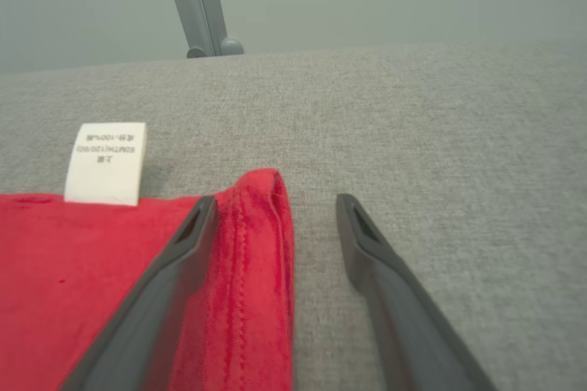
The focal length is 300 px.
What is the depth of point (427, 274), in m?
0.09
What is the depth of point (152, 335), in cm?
6.2
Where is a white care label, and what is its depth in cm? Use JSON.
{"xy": [105, 163], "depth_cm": 11.3}
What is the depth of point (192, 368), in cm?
7.5
